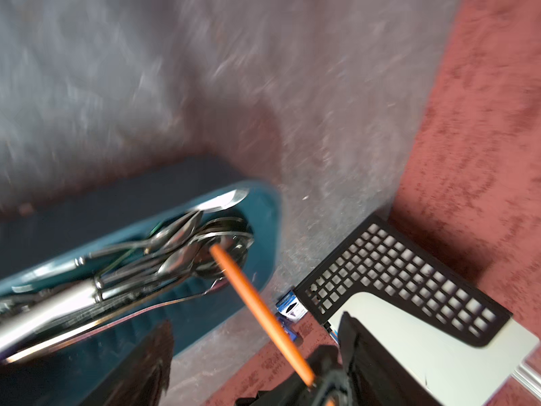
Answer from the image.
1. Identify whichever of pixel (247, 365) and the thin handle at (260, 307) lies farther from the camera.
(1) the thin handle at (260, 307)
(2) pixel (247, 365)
2
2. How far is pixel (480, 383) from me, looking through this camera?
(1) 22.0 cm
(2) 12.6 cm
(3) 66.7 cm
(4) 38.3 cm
4
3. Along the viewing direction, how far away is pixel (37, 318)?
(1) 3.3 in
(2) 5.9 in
2
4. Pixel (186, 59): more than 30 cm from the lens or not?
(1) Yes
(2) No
2
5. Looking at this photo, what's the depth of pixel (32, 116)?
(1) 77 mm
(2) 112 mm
2
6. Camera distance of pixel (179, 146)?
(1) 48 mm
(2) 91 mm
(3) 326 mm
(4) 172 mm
4
